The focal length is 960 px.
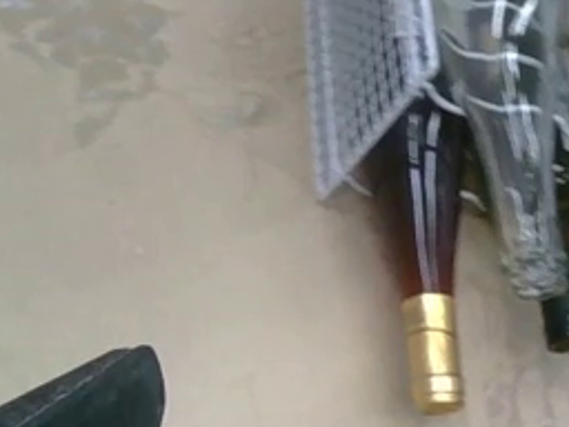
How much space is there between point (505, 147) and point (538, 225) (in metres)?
0.04

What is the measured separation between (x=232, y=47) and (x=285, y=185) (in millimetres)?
100

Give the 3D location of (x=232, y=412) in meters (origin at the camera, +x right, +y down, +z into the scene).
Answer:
(-0.024, 0.103, 0.514)

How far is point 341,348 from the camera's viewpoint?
55.5 centimetres

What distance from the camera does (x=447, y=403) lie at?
0.51 metres

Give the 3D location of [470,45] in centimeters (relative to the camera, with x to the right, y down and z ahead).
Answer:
(9.6, -8.7, 48.7)

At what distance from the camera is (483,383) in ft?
1.90

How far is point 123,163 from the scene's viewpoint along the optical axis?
1.843ft

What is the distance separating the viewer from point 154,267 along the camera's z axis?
53.8 centimetres

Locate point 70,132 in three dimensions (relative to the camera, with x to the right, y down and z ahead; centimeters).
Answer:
(-11.3, -4.4, 55.9)

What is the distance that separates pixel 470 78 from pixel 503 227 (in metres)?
0.08

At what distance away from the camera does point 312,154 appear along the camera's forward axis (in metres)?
0.61

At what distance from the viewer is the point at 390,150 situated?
566 millimetres

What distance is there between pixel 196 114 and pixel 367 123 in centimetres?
11.3

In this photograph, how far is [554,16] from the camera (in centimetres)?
52.2

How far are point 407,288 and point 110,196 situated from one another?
16.9 centimetres

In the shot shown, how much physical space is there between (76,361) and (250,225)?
0.414ft

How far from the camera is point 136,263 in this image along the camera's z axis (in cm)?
53.7
